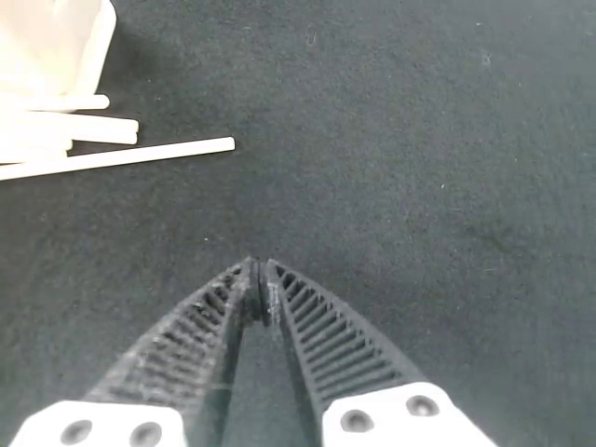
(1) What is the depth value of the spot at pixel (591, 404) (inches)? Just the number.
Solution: 7
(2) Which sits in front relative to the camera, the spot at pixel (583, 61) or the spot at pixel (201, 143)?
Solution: spot at pixel (201, 143)
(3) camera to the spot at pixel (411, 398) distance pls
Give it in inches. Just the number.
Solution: 3
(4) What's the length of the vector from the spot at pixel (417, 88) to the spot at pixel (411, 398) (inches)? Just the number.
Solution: 7
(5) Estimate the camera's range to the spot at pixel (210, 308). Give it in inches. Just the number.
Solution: 4
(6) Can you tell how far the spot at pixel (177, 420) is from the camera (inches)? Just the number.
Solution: 3
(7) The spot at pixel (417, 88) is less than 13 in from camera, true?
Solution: yes
